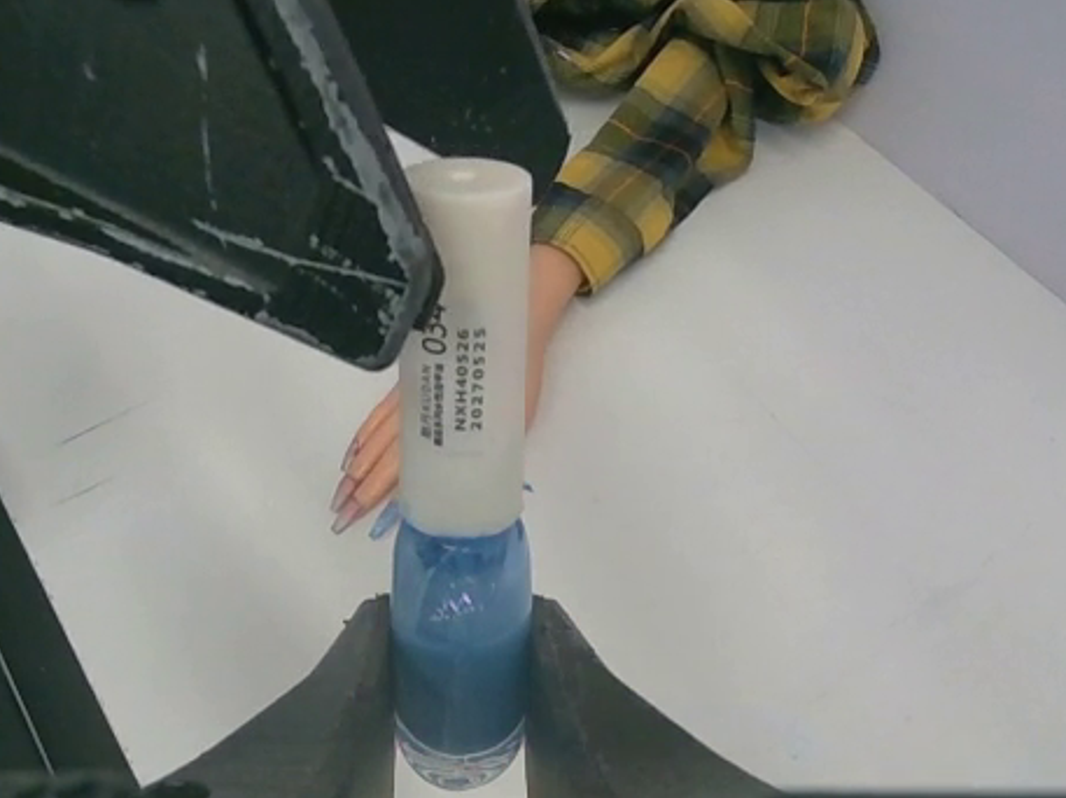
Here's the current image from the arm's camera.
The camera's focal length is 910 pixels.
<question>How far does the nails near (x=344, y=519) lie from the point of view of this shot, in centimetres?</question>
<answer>Roughly 54.8 centimetres from the viewpoint.</answer>
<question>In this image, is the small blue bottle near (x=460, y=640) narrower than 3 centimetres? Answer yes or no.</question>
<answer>Yes</answer>
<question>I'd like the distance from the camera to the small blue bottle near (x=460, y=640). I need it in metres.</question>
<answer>0.121 metres from the camera.</answer>
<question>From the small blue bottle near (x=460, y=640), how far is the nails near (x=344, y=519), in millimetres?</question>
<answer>They're about 434 millimetres apart.</answer>
